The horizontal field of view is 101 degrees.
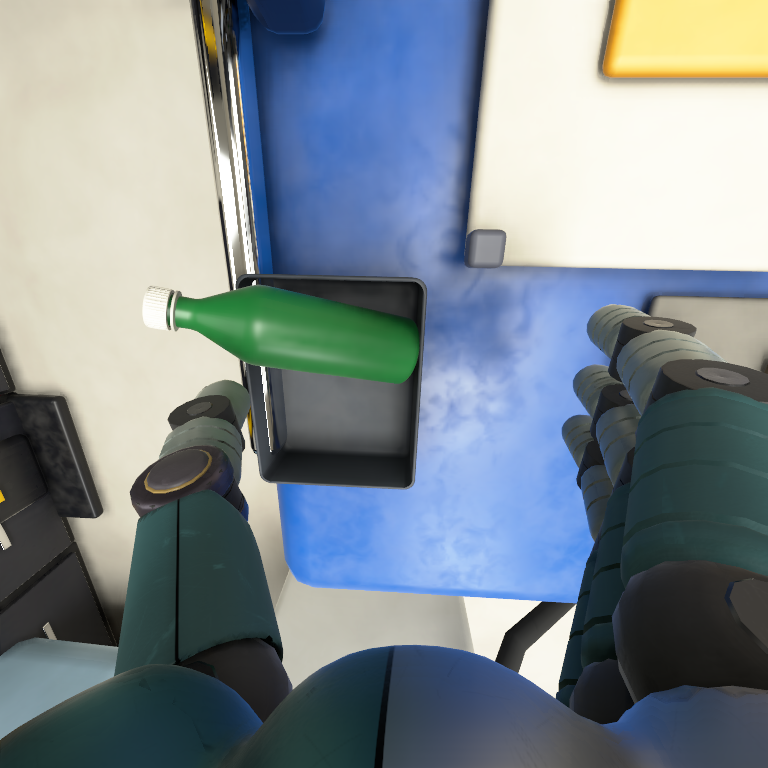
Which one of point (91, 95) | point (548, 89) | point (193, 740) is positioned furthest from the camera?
point (91, 95)

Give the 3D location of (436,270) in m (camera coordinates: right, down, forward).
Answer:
(0.046, -0.099, 0.273)

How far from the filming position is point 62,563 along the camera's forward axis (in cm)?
132.5

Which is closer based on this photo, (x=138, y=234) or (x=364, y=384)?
(x=364, y=384)

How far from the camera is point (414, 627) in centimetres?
87.4

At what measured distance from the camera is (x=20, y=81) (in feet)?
2.804

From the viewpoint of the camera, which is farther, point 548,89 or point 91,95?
point 91,95

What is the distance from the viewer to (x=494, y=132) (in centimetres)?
21.0

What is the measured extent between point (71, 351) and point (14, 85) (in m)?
0.756

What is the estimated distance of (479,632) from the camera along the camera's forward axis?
148.6 cm

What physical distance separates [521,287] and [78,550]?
2.069 metres

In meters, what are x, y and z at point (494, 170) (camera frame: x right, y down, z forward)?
(0.077, -0.149, 0.217)

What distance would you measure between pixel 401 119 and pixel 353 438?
0.276 m

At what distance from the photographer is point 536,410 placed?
0.312 m

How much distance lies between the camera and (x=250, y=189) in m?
0.229

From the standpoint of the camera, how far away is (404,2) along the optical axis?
217 mm

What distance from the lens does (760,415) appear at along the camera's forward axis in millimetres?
76

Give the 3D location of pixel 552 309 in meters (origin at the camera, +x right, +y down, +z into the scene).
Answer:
(0.151, -0.067, 0.279)

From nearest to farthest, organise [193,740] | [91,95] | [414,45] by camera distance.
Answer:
[193,740] → [414,45] → [91,95]

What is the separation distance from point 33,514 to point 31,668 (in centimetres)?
52.0

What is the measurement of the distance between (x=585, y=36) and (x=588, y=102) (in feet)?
0.112

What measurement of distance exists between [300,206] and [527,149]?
175 mm

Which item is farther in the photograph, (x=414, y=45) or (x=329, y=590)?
(x=329, y=590)
